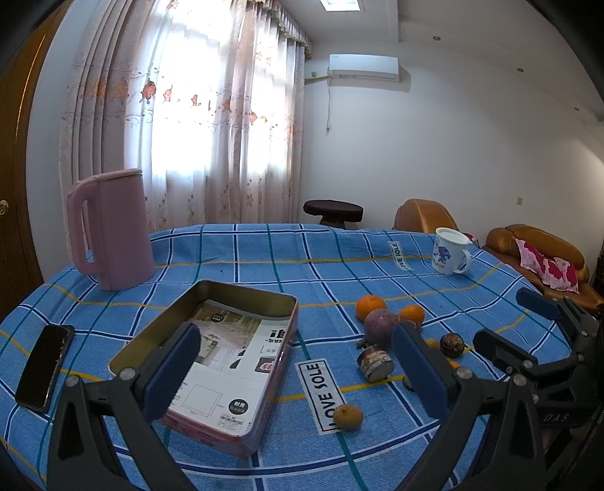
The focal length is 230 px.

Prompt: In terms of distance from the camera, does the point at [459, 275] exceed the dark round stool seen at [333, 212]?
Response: no

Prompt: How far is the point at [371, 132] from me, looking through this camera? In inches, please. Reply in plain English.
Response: About 87.1 inches from the camera.

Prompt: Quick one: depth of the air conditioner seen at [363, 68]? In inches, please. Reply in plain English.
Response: It's roughly 71.6 inches from the lens.

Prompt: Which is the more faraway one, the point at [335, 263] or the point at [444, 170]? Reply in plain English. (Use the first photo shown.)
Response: It would be the point at [444, 170].

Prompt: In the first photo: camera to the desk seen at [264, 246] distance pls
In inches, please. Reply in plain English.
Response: 19.7 inches from the camera.

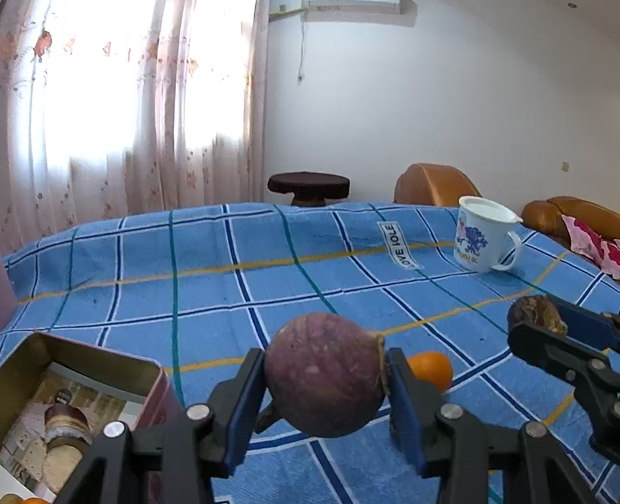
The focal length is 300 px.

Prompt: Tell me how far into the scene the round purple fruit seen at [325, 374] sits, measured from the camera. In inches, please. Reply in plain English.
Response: Roughly 3.5 inches.

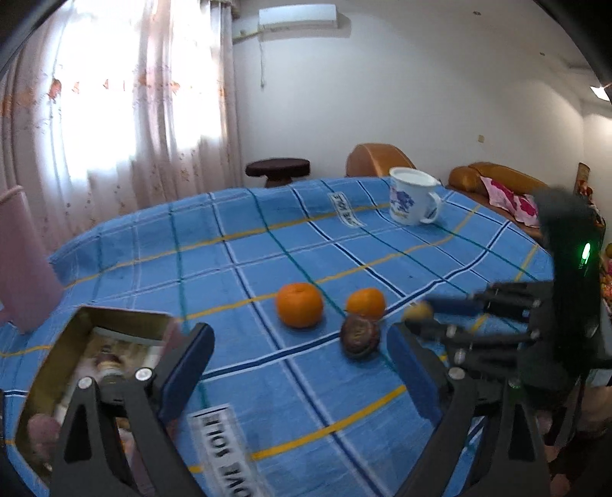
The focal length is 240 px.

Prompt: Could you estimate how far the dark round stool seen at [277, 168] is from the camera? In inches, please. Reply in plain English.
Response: Approximately 75.1 inches.

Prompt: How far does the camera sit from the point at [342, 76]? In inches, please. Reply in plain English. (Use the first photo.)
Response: Its depth is about 80.2 inches.

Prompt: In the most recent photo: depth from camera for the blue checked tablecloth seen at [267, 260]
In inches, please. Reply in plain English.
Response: Estimated at 12.6 inches.

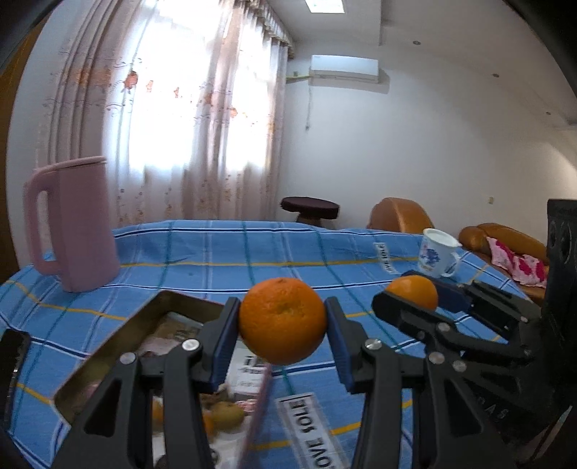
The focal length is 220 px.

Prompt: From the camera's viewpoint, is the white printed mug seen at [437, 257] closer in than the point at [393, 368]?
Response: no

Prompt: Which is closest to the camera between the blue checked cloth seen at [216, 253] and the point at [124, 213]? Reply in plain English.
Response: The blue checked cloth seen at [216, 253] is closest.

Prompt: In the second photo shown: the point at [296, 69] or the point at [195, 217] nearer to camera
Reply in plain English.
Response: Pretty sure it's the point at [195, 217].

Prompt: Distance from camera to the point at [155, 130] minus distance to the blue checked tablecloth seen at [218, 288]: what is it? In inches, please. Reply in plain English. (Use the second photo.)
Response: It's 32.7 inches farther away.

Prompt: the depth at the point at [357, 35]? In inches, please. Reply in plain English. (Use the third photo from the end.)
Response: 78.5 inches or so.

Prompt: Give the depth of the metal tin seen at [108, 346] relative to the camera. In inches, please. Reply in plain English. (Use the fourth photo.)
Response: The depth is 5.6 inches.

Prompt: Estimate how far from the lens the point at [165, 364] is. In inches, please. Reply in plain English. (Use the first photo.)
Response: It's roughly 2.8 inches from the lens.

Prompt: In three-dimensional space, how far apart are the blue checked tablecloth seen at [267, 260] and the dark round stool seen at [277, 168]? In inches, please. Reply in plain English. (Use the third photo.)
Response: It's about 70.3 inches.

